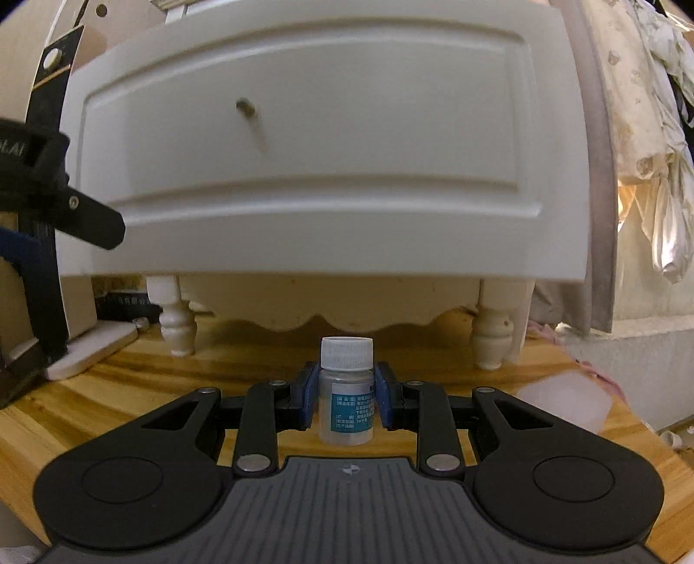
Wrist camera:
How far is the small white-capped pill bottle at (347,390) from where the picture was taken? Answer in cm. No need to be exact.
about 12 cm
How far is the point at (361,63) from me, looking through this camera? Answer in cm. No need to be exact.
about 14 cm
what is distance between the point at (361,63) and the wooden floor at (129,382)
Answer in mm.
about 405 mm
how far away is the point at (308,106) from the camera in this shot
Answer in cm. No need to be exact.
about 15 cm
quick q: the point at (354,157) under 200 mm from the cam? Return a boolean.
true
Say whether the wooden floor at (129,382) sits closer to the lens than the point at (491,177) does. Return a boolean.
false
